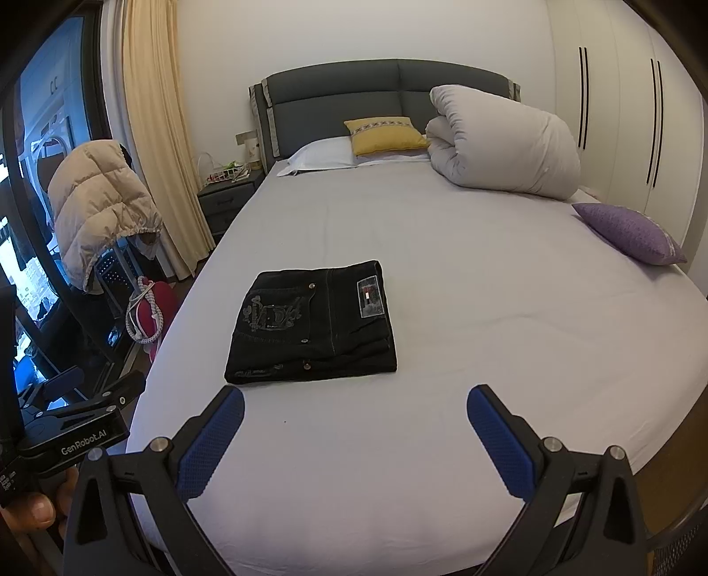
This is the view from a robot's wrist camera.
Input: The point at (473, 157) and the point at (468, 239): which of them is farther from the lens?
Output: point at (473, 157)
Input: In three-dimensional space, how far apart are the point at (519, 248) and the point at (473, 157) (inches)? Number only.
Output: 18.8
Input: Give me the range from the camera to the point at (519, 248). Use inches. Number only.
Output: 22.6
